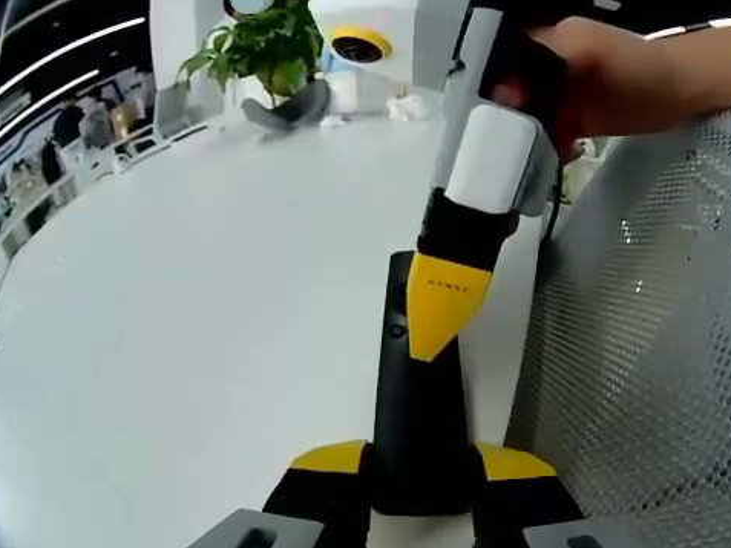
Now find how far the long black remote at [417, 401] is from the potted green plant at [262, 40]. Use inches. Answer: 26.0
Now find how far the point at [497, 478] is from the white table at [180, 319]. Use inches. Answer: 8.5
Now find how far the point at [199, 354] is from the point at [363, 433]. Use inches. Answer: 4.5
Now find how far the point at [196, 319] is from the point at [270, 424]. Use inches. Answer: 4.1
